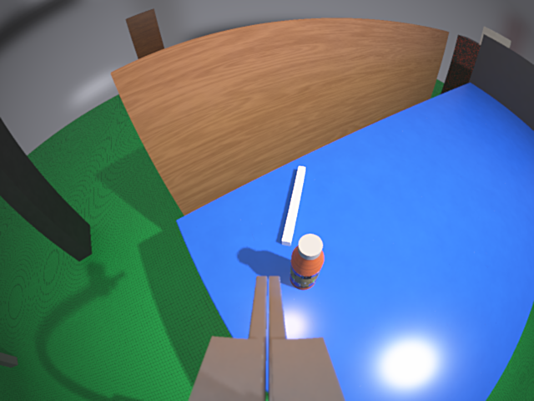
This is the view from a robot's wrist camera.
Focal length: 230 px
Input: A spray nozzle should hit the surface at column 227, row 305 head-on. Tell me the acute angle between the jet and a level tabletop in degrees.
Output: 90
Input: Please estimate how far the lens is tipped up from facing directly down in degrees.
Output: 37
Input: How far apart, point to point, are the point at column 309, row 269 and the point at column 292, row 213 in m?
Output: 0.166
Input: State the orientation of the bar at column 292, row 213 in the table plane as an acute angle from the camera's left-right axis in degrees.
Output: 76
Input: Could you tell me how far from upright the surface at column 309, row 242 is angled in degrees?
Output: 90
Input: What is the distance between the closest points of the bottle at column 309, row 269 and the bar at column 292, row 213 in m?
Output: 0.042
